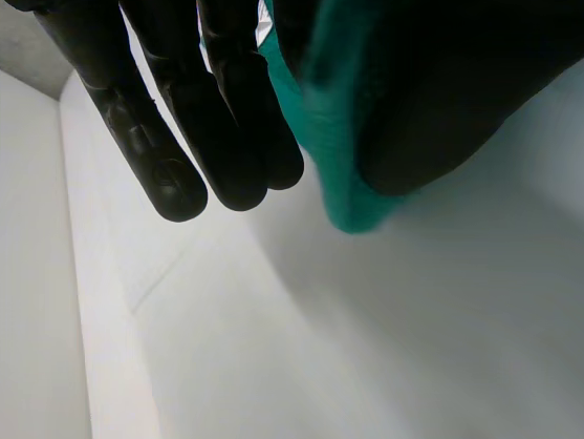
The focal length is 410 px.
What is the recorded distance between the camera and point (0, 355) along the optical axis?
299mm

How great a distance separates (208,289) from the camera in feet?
0.806

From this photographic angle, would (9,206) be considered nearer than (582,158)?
No

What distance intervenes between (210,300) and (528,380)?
167 millimetres

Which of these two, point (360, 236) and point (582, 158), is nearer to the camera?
point (582, 158)

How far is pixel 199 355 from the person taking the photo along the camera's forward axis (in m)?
0.234

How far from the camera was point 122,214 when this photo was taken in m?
0.366

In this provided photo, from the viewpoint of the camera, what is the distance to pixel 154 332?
27.3 cm

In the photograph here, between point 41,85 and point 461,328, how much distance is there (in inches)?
29.28

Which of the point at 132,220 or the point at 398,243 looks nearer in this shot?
the point at 398,243

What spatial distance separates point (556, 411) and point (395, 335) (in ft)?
0.177

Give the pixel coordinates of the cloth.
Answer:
(333, 96)

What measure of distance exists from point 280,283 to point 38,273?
0.926ft

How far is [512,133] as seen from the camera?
14.7 cm

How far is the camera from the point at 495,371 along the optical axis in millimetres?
131

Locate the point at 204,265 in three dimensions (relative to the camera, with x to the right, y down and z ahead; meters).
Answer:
(-0.054, 0.028, 0.255)

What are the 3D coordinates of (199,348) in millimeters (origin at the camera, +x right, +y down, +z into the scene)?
(-53, 74, 235)

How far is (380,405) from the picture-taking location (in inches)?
6.05
